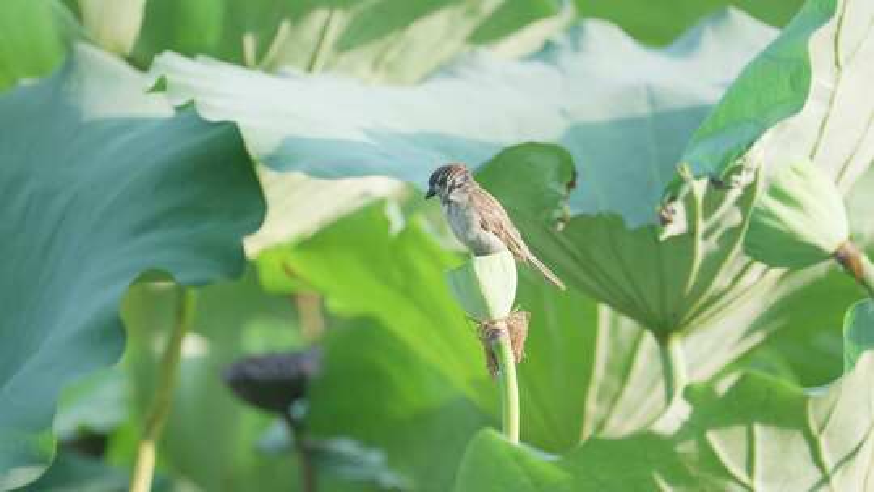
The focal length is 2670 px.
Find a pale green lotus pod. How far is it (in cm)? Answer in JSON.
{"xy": [797, 219], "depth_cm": 199.2}
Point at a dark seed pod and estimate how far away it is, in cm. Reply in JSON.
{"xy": [274, 379], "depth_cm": 304.1}
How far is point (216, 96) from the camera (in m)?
2.316
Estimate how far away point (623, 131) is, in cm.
247.5
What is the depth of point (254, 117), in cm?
229.9
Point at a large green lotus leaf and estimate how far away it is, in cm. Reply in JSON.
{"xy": [572, 110], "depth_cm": 250.4}
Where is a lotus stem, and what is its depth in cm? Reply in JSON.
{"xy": [507, 381], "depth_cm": 181.4}
